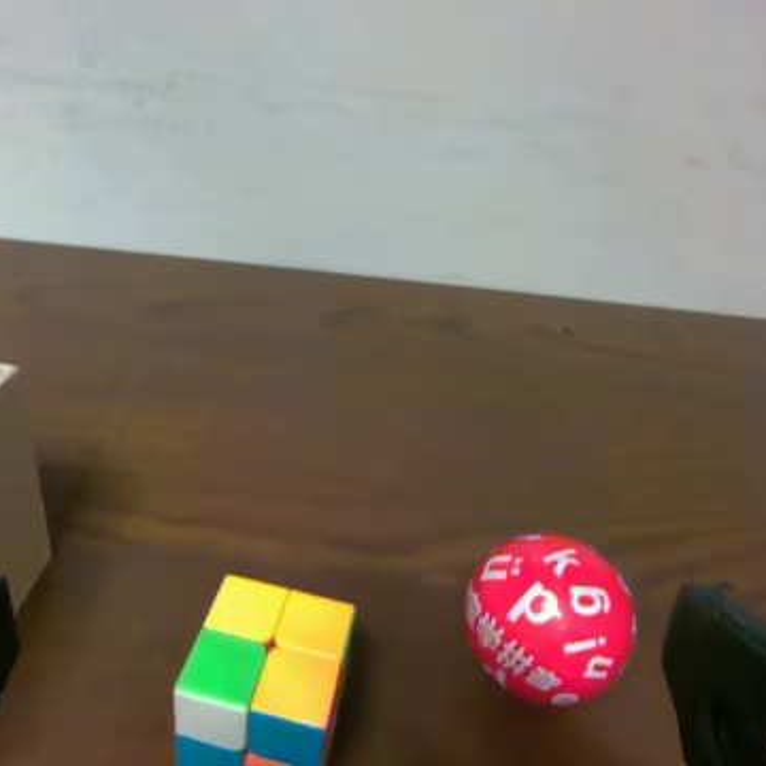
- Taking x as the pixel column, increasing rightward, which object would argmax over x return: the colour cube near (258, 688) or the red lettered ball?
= the red lettered ball
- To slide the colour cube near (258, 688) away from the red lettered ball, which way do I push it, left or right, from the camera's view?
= left
